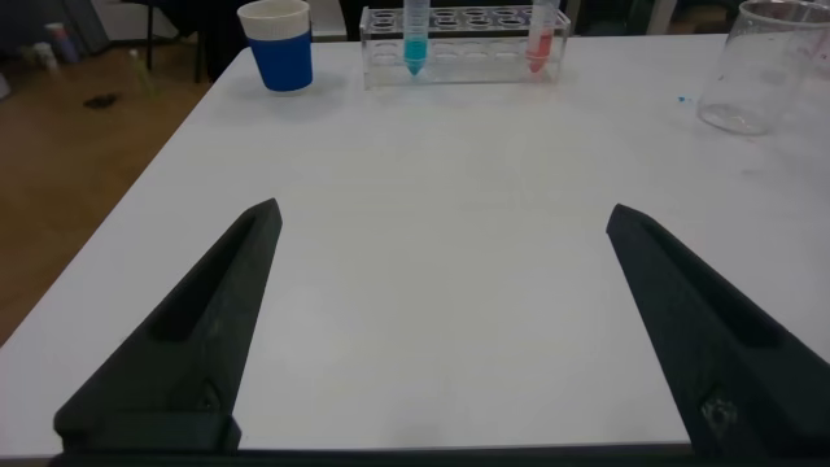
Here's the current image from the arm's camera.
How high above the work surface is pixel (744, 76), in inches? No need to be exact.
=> 2
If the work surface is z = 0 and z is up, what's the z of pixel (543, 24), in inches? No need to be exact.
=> 3
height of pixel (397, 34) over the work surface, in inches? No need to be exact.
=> 2
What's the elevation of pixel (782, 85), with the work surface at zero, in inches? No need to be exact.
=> 2
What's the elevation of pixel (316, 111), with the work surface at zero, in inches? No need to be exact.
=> 0
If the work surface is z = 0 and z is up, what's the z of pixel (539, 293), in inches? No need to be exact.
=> 0
